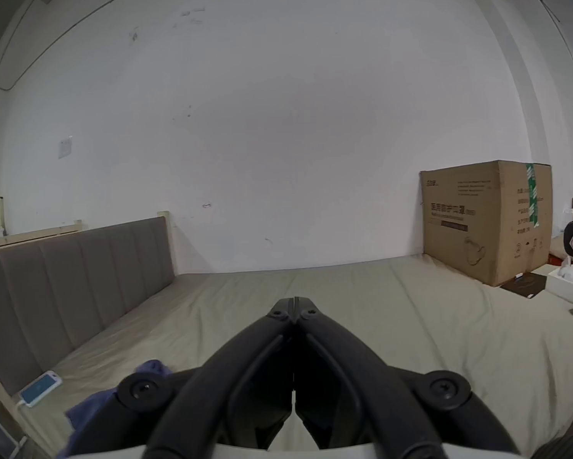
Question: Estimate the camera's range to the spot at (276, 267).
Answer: ~122.1 cm

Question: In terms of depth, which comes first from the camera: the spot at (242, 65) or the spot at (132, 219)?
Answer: the spot at (242, 65)

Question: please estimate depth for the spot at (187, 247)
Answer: ~122.0 cm

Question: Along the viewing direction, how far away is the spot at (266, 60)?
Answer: ~103.7 cm

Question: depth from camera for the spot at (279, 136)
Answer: ~111.3 cm

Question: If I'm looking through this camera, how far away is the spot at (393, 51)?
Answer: ~99.5 cm

